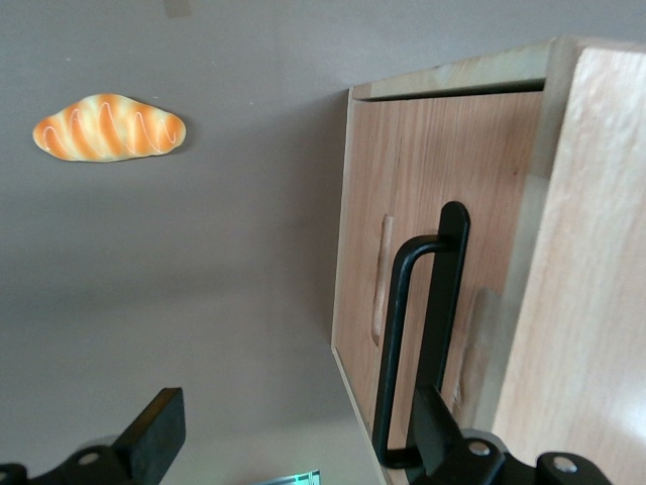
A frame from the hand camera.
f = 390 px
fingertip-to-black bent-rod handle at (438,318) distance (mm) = 114
